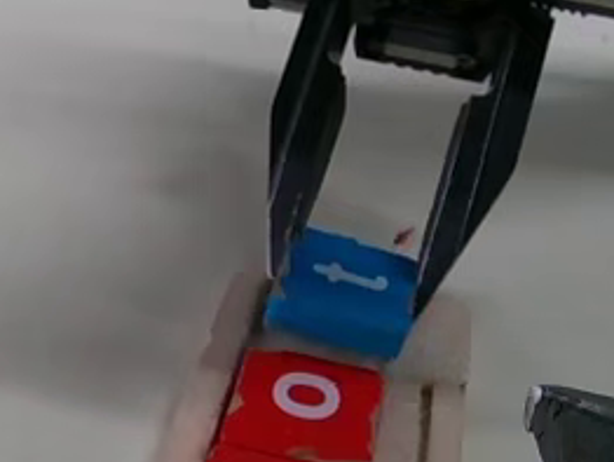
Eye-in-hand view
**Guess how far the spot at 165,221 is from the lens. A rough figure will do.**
About 26 cm.

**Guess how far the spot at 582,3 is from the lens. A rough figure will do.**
About 23 cm.

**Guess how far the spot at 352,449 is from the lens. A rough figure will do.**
About 19 cm.

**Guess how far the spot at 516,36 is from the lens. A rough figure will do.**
About 24 cm.

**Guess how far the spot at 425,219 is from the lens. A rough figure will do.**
About 28 cm.

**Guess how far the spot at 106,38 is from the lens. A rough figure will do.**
About 35 cm.

